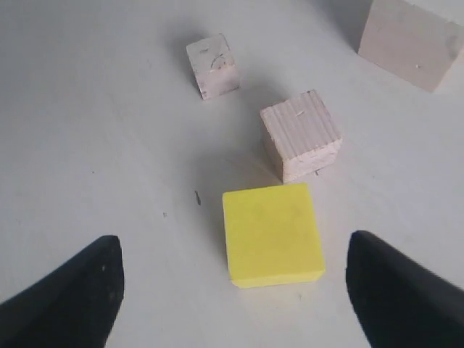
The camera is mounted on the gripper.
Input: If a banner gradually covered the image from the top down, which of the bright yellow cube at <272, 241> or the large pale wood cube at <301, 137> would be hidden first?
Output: the large pale wood cube
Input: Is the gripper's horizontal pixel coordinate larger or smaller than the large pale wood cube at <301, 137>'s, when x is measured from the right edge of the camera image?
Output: larger
